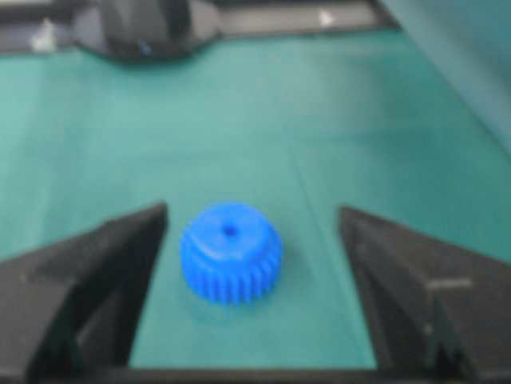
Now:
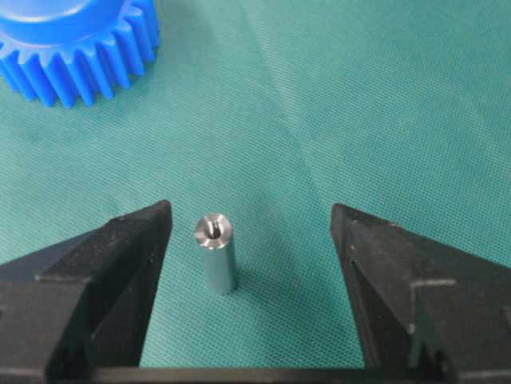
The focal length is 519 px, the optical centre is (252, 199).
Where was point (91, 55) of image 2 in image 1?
[248, 281]
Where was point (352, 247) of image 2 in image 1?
on the gripper
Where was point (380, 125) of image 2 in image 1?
hidden
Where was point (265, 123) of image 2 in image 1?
[340, 332]
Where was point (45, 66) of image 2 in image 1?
[223, 284]
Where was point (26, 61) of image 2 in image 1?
[213, 280]
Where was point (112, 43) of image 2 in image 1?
[260, 276]
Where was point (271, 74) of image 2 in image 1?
[346, 302]
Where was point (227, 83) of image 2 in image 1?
[318, 304]
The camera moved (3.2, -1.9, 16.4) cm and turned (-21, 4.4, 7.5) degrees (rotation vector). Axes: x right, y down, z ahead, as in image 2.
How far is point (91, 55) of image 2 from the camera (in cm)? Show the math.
Match in image 1: (248, 281)
Lens distortion: small
With the camera's turn undone = (248, 281) rotated by (21, -4.4, -7.5) degrees = (206, 91)
Disparity in x = 206 - 91 = 115 px
Pixels from centre = 206 - 252 = -46 px
Depth = (focal length * move right - pixels from centre * move ahead) / disparity = (519 * 3.2 - (-46) * 16.4) / 115 = (1660.8 - (-754.4)) / 115 = 2415.2 / 115 = 21.0 cm
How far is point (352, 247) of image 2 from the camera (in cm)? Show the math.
Match in image 1: it moves with the camera, so can't triangulate
Depth by eye ≈ 14.1 cm
